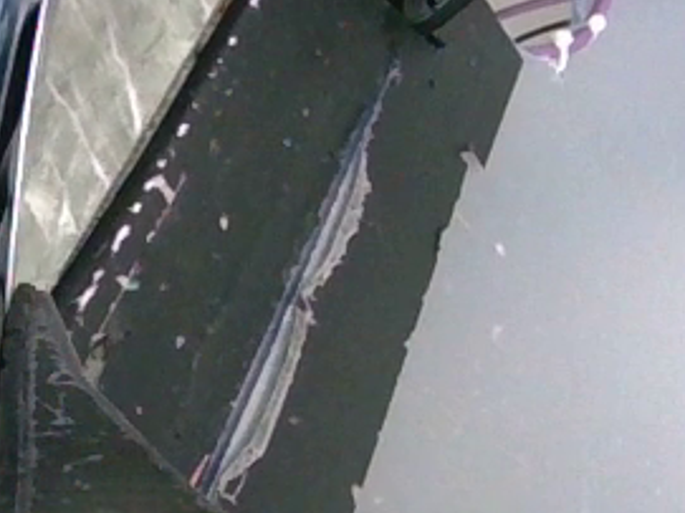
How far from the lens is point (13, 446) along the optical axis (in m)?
0.09

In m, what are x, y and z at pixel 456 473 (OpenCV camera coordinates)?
(0.035, 0.072, 0.392)

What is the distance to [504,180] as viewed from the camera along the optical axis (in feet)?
1.48

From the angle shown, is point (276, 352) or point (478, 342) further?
point (478, 342)

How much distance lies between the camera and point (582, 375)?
18.69 inches

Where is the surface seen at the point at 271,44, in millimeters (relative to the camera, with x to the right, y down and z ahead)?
(-23, -69, 356)

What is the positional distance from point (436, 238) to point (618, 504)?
14.6cm

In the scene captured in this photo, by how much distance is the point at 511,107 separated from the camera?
467 millimetres

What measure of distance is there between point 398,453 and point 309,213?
0.08 metres

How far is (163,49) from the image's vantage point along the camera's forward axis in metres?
0.32

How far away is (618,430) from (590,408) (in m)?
0.02

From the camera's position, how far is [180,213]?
0.31 meters

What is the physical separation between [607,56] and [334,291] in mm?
253

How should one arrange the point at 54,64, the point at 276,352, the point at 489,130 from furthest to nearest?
the point at 489,130 > the point at 276,352 > the point at 54,64

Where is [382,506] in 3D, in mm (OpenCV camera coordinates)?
(10, 77, 357)

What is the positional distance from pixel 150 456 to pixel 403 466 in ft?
0.94

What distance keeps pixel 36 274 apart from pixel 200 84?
8.9 cm

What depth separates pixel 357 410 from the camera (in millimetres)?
354

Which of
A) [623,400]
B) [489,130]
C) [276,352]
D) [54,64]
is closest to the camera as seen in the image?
[54,64]

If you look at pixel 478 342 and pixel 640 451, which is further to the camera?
pixel 640 451

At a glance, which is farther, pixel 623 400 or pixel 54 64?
pixel 623 400

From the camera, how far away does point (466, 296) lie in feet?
1.36

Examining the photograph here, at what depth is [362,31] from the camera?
0.40 meters
